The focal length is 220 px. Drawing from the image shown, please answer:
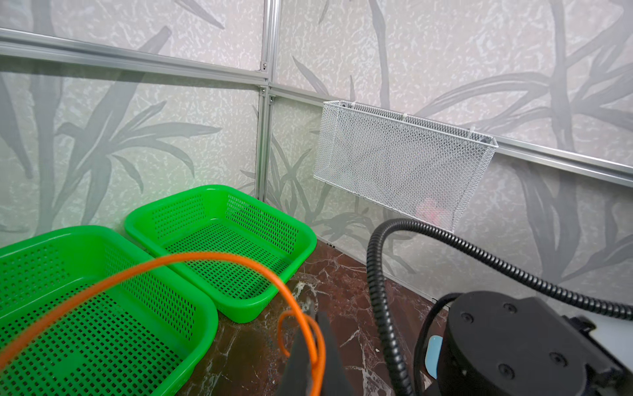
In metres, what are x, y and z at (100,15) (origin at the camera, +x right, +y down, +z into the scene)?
(-0.353, -0.278, 0.362)

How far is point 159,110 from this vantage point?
482mm

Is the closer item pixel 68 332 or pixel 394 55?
pixel 68 332

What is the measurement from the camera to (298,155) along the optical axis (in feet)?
2.380

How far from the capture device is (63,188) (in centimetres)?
39.5

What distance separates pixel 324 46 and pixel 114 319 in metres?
0.709

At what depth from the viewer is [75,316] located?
1.242ft

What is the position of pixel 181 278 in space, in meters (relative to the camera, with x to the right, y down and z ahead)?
(-0.220, 0.125, 0.364)

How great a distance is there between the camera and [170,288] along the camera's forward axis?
36.0 centimetres

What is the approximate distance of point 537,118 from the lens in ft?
1.383

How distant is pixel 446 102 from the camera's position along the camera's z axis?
1.607 feet

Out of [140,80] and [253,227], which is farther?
[253,227]

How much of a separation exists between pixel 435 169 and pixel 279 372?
0.440m

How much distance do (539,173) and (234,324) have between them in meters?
0.657

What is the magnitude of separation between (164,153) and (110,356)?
375 mm

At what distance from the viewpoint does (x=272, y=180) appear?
0.814 metres
